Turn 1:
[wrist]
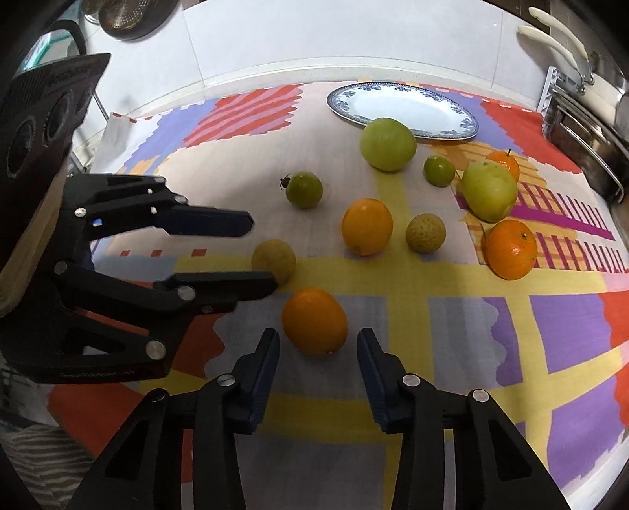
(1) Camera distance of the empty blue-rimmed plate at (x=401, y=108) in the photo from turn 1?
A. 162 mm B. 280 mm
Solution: B.
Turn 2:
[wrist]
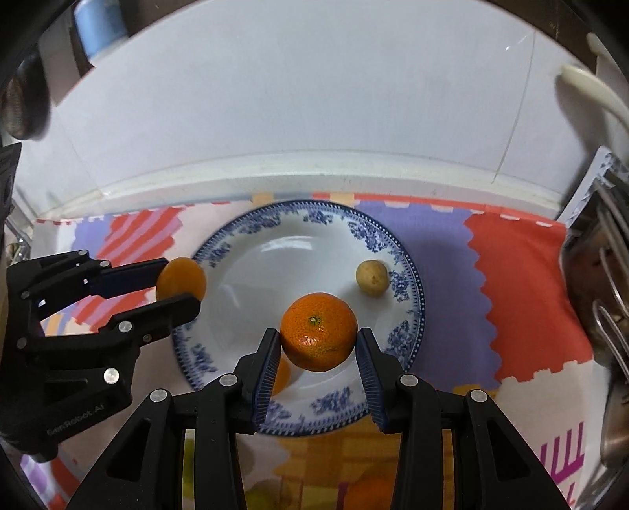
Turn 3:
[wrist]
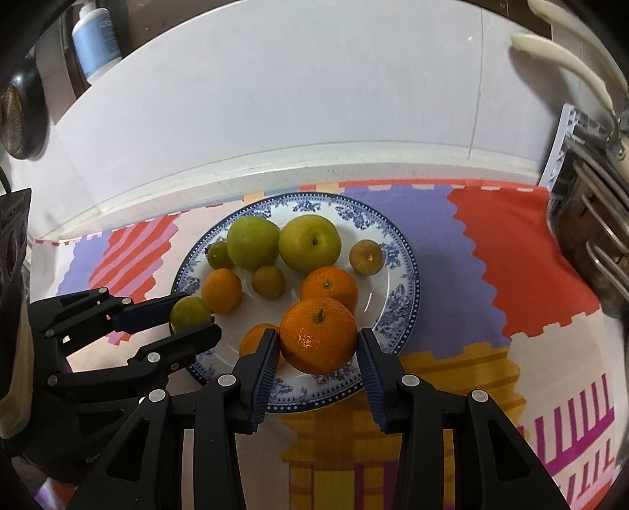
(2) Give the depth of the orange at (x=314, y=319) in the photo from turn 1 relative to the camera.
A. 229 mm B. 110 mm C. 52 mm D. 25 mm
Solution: B.
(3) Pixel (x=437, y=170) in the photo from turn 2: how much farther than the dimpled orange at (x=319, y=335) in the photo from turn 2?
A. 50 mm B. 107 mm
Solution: B.
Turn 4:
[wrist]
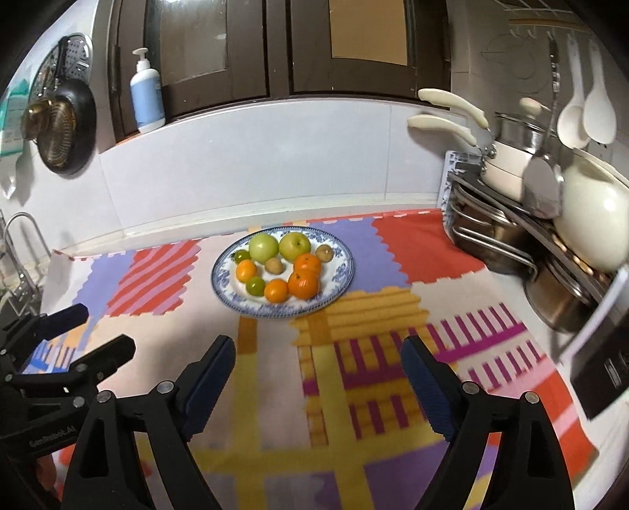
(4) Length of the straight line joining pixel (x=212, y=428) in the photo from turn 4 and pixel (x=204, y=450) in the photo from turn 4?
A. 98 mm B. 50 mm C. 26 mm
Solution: C.
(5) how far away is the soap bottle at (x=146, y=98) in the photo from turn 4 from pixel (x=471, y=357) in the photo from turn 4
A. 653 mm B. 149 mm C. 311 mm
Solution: A.
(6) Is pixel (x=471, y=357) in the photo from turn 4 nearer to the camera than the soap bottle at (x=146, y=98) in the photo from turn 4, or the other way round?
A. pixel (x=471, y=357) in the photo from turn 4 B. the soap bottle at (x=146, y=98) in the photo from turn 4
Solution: A.
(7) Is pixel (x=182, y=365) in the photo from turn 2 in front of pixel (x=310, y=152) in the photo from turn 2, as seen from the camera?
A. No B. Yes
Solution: B.
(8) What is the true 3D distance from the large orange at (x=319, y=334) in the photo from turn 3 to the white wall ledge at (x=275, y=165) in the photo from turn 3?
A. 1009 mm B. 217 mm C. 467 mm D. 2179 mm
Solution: B.
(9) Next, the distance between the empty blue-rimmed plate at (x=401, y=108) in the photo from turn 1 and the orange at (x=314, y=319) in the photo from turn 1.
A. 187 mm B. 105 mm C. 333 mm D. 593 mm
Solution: C.
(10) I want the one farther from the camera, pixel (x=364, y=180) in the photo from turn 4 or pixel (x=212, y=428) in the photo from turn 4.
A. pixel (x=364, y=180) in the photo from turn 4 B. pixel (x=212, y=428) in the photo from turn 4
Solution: A.
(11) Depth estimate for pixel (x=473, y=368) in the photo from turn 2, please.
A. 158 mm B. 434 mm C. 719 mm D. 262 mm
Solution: A.
